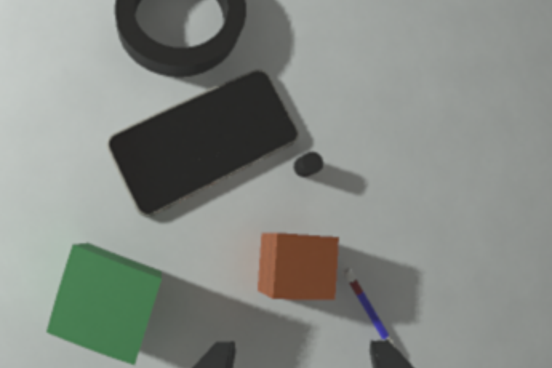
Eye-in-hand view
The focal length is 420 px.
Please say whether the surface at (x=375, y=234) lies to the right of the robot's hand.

Yes

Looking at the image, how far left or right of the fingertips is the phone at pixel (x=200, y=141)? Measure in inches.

Left 3.0 inches

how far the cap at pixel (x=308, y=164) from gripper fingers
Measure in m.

0.199 meters

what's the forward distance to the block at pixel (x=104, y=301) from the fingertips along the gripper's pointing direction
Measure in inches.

3.2 inches

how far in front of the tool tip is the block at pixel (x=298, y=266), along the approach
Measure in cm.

14.0 centimeters

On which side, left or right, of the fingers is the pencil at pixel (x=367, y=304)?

Right

